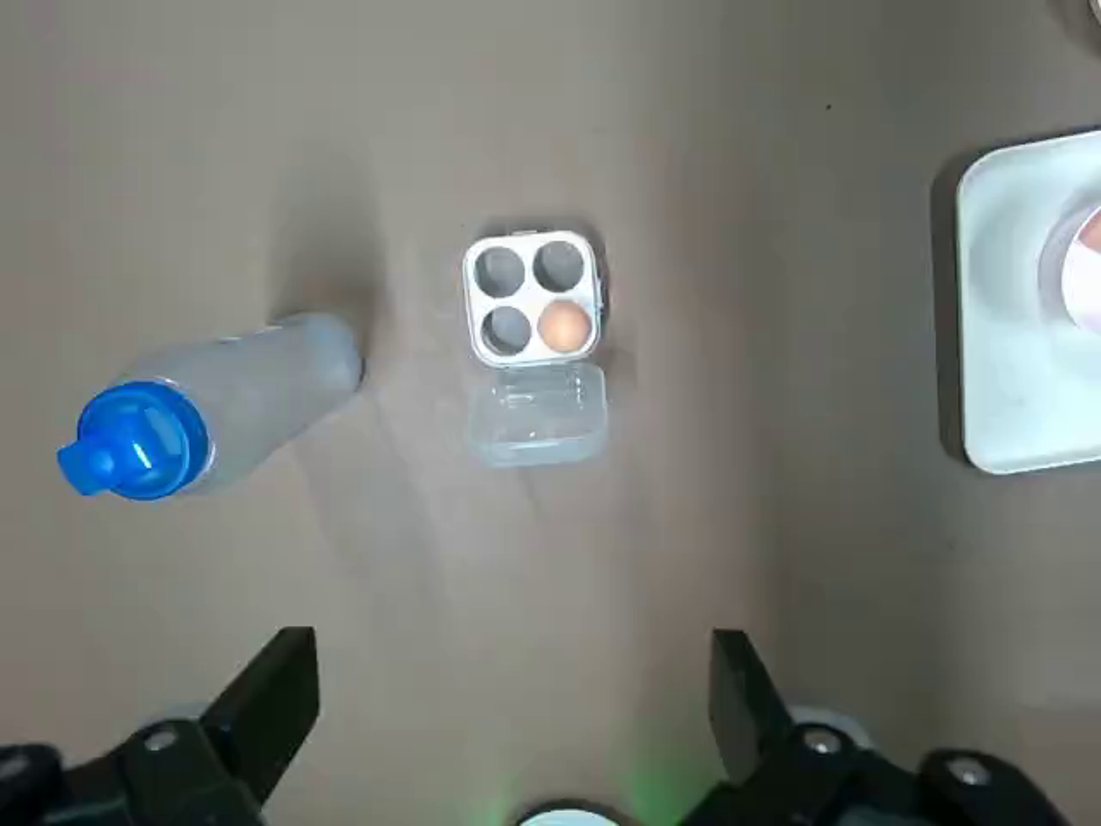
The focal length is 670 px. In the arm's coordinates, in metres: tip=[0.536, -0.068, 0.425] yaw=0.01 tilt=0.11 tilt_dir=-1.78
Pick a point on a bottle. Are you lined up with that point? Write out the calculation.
Bottle: at (196, 413)
Where the gripper would land: (562, 374)
Gap right in the image ≈ -0.192 m
Gap up in the image ≈ 0.010 m, after correcting for the viewing angle (in raw pixels, the point is below the landing spot)
Image right, in the arm's axes = (cos(yaw), sin(yaw)) = (cos(0.01), sin(0.01)) = (1.000, 0.010)
Image up, in the arm's axes = (-sin(yaw), cos(yaw)) = (-0.010, 1.000)
Move = gap right × image right + gap up × image up = -0.192 × (1.000, 0.010) + 0.010 × (-0.010, 1.000) = (-0.192, 0.008) m
New position = tip + move = (0.536, -0.068) + (-0.192, 0.008) = (0.344, -0.060) m
Distance to move = √((-0.192)² + 0.008²) = 0.192 m
Lined up (within 0.02 m)? 0.192 ≥ 0.02, so no
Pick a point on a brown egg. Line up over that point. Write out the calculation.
Brown egg: at (563, 322)
Where the gripper would land: (562, 374)
Gap right in the image ≈ 0.001 m
Gap up in the image ≈ 0.043 m
Image right, in the arm's axes = (cos(yaw), sin(yaw)) = (cos(0.01), sin(0.01)) = (1.000, 0.010)
Image up, in the arm's axes = (-sin(yaw), cos(yaw)) = (-0.010, 1.000)
Move = gap right × image right + gap up × image up = 0.001 × (1.000, 0.010) + 0.043 × (-0.010, 1.000) = (0.001, 0.043) m
New position = tip + move = (0.536, -0.068) + (0.001, 0.043) = (0.537, -0.025) m
Distance to move = √(0.001² + 0.043²) = 0.043 m
Lined up before moving (within 0.02 m)? 0.043 ≥ 0.02, so no
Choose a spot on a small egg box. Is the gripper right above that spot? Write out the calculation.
Small egg box: at (518, 274)
Where the gripper would land: (562, 374)
Gap right in the image ≈ -0.035 m
Gap up in the image ≈ 0.078 m
Image right, in the arm's axes = (cos(yaw), sin(yaw)) = (cos(0.01), sin(0.01)) = (1.000, 0.010)
Image up, in the arm's axes = (-sin(yaw), cos(yaw)) = (-0.010, 1.000)
Move = gap right × image right + gap up × image up = -0.035 × (1.000, 0.010) + 0.078 × (-0.010, 1.000) = (-0.036, 0.078) m
New position = tip + move = (0.536, -0.068) + (-0.036, 0.078) = (0.500, 0.010) m
Distance to move = √((-0.036)² + 0.078²) = 0.086 m
Lined up (within 0.02 m)? 0.086 ≥ 0.02, so no
